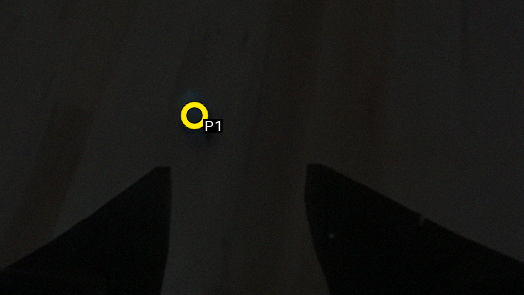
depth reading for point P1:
23.8 cm
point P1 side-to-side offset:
Left: 1.6 cm
